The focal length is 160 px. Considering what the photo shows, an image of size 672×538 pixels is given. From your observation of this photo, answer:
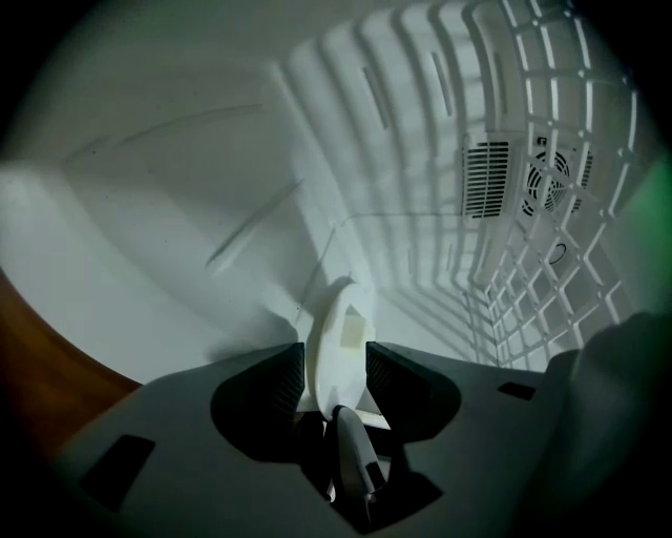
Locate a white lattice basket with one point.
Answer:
[546,294]

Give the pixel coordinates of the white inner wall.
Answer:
(159, 210)

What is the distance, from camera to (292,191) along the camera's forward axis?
12.5 centimetres

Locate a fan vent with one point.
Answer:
(548, 179)

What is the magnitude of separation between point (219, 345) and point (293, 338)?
59 mm

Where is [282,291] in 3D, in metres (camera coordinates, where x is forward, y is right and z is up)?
(0.113, -0.040, -0.017)

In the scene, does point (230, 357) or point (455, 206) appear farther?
point (455, 206)

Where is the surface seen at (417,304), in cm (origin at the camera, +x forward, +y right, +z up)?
(25.3, 13.8, -6.1)

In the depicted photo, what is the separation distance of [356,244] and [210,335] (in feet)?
0.64

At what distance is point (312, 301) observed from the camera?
143mm

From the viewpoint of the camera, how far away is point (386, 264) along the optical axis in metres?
0.24

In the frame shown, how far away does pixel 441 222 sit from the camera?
0.18 meters

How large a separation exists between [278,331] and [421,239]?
202 mm

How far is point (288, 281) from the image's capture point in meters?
0.12

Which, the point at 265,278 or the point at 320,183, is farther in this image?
the point at 320,183

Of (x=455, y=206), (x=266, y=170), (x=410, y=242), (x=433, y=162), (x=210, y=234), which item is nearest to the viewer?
(x=210, y=234)

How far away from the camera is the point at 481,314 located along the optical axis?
195mm

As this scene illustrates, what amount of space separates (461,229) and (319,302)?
200 millimetres

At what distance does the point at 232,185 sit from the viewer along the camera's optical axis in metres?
0.08

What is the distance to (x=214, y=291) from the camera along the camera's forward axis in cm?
7.1
